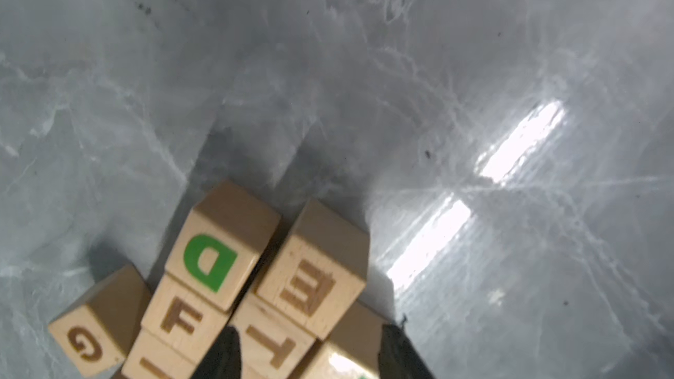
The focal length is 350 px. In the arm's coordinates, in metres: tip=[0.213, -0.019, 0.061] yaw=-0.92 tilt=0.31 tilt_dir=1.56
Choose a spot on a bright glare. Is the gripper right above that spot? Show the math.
Bright glare: pixel (528, 136)
Where the gripper would land: (320, 281)
Offset right in the image ≈ 0.065 m
Offset up in the image ≈ 0.046 m
Image right, in the arm's axes = (cos(yaw), sin(yaw)) = (cos(-0.92), sin(-0.92)) = (0.606, -0.796)
Image up, in the arm's axes = (-sin(yaw), cos(yaw)) = (0.796, 0.606)
Move = offset right × image right + offset up × image up = 0.065 × (0.606, -0.796) + 0.046 × (0.796, 0.606) = (0.076, -0.024) m
Target = tip + move = (0.213, -0.019) + (0.076, -0.024) = (0.289, -0.043) m
Distance to move = √(0.076² + (-0.024)²) = 0.080 m
Lined up (within 0.02 m)? 0.080 ≥ 0.02, so no
